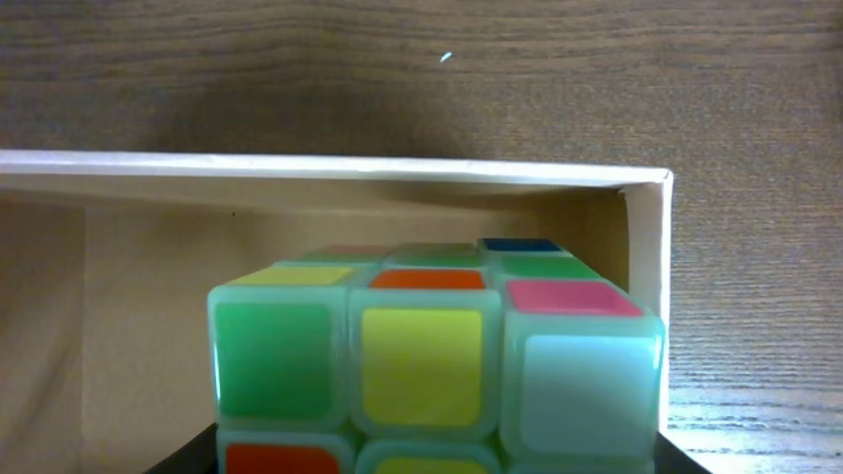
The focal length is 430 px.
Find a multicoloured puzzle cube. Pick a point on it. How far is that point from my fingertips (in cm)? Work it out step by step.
Where the fingertips would meet: at (416, 392), depth ≈ 9.5 cm
Multicoloured puzzle cube: at (464, 353), depth ≈ 5.8 cm
Ahead = object depth - fingertip depth = 5.8 - 9.5 = -3.7 cm
Right of the fingertips ≈ 0.7 cm
Down from the fingertips ≈ -1.9 cm
Total distance = √(ahead² + right² + down²) = √((-3.7)² + 0.7² + (-1.9)²) = 4.2 cm
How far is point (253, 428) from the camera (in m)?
0.062
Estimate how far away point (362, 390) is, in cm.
6.0
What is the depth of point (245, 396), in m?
0.061
